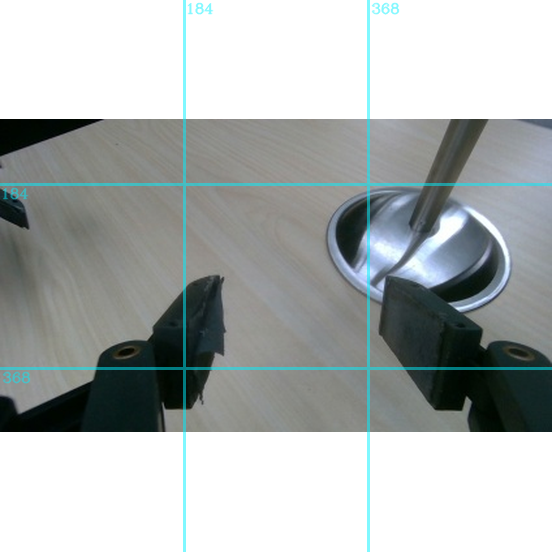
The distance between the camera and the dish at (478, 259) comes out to 8.8 inches.
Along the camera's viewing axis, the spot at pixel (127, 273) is 9.7 inches out.
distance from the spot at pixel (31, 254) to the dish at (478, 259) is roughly 15.8 inches
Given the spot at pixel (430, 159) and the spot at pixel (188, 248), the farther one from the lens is the spot at pixel (430, 159).
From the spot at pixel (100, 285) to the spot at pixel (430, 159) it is 14.1 inches.
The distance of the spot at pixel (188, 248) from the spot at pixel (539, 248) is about 11.7 inches.
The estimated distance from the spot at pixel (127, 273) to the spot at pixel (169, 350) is 8.2 inches.
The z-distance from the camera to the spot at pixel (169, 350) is 2.7 inches.
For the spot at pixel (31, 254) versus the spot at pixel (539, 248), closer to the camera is the spot at pixel (539, 248).
